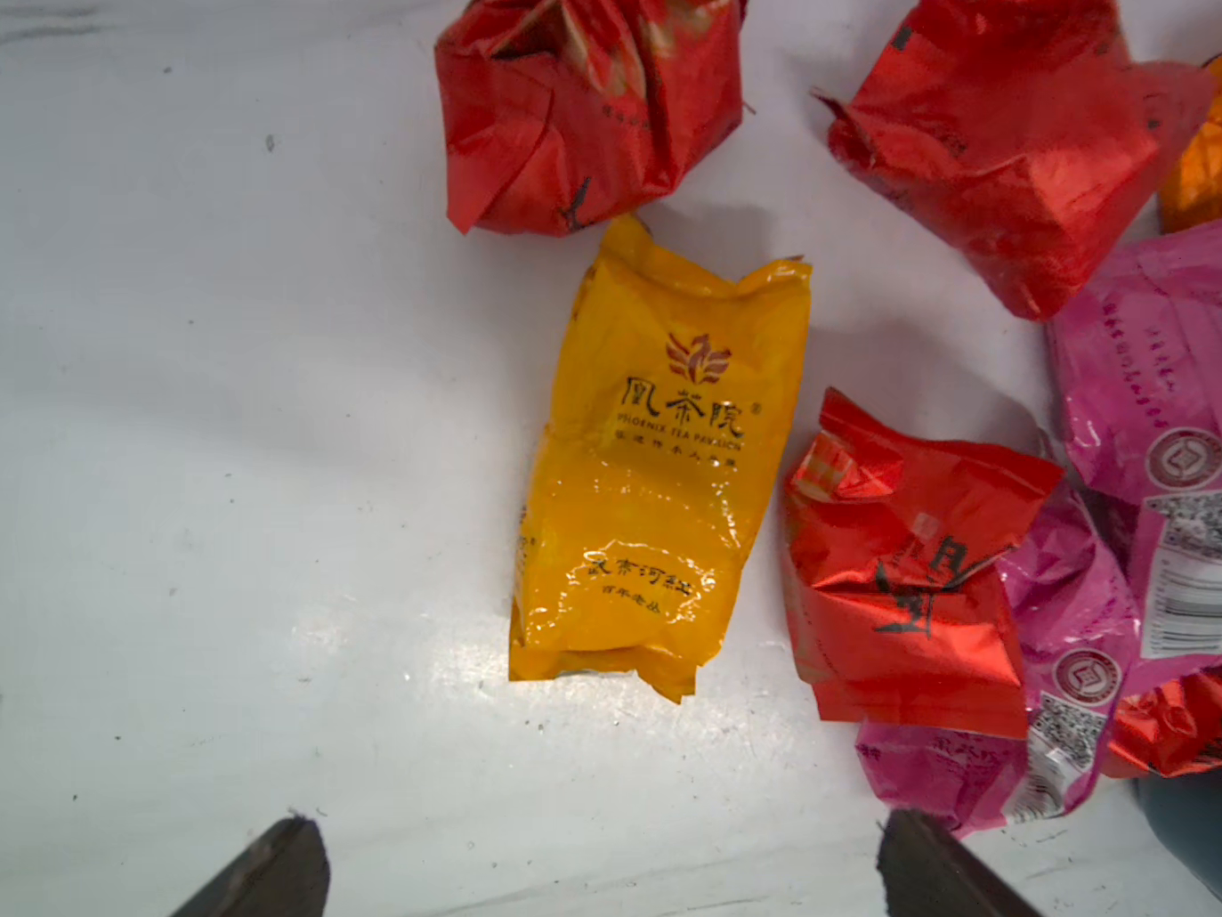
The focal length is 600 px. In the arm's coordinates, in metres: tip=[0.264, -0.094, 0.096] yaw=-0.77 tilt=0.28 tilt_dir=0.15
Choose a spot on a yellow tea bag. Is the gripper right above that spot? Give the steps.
Yellow tea bag: pixel (654, 480)
Spot straight below the gripper: (528, 647)
Error right in the image: about 0.028 m
Error up in the image: about 0.041 m
Image right, in the arm's axes = (cos(yaw), sin(yaw)) = (cos(-0.77), sin(-0.77)) = (0.718, -0.696)
Image up, in the arm's axes = (-sin(yaw), cos(yaw)) = (0.696, 0.718)
Move = error right * image right + error up * image up = 0.028 * (0.718, -0.696) + 0.041 * (0.696, 0.718) = (0.049, 0.010) m
Target = tip + move = (0.264, -0.094) + (0.049, 0.010) = (0.313, -0.084) m
Length of the move = sqrt(0.049^2 + 0.010^2) = 0.050 m
Lined up (within 0.02 m)? 0.050 >= 0.02, so no
